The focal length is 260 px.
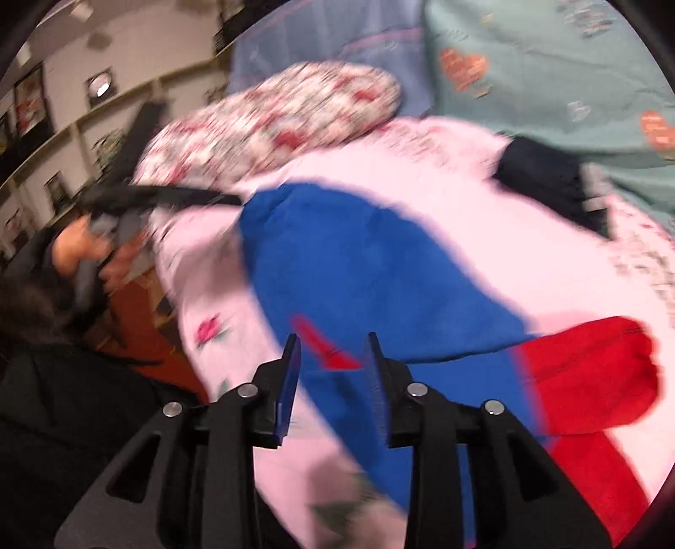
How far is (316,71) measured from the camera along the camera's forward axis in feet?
2.273

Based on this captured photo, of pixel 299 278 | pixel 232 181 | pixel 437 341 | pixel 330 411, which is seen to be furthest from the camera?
pixel 232 181

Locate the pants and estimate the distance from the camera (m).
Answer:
(359, 261), 0.243 m

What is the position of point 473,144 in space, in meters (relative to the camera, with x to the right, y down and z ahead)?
(0.343, -0.324, 0.513)

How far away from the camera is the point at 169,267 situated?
1.028ft

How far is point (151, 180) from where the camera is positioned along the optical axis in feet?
1.411

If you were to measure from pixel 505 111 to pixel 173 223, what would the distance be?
827 millimetres

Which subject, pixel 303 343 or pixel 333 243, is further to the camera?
pixel 333 243

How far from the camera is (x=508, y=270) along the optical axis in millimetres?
242

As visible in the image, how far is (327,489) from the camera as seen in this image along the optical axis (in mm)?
113

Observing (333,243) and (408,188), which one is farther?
(408,188)

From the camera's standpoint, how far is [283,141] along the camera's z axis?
0.524 metres

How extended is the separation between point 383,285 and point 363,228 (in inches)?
2.98

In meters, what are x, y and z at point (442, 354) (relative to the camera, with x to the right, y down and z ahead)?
(0.077, 0.055, 0.167)

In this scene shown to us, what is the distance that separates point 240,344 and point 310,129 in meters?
0.535

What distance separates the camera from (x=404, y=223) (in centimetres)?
26.0

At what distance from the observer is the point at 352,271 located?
9.36 inches

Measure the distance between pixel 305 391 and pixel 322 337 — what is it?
45 mm
